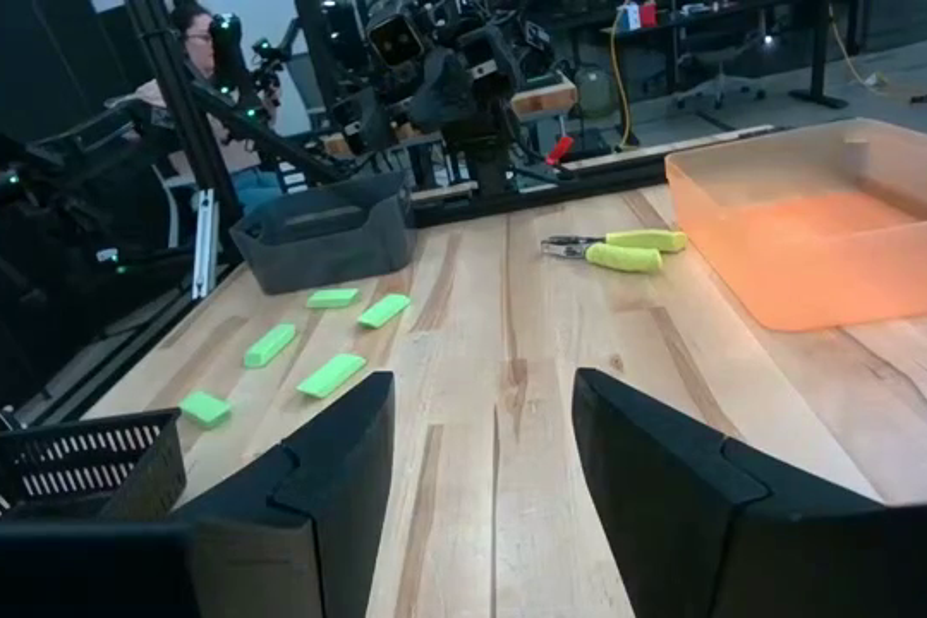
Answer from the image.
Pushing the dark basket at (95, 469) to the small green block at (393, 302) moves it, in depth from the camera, farther
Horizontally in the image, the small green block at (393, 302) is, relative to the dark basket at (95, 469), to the right.
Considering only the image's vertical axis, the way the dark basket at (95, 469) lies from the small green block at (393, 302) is down.
